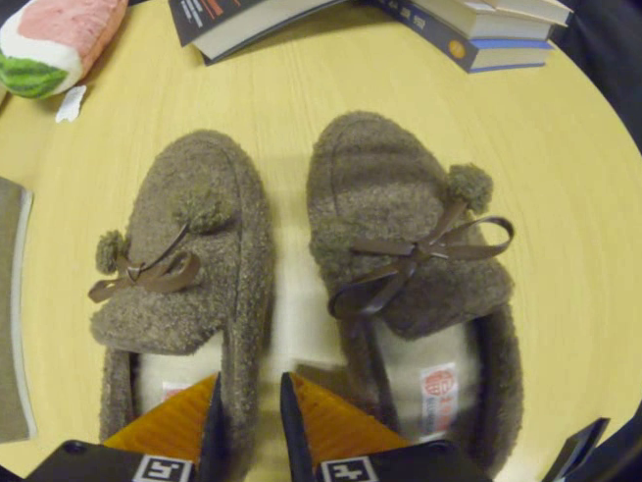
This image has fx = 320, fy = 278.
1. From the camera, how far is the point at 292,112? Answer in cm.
The depth is 22.7 cm.
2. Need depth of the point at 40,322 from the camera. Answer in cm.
16.8 cm.
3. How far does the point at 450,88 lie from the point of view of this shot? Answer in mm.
About 239 mm.
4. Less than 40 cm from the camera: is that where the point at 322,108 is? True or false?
True.
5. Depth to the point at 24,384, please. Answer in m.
0.147 m.
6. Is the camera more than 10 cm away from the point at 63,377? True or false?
True.
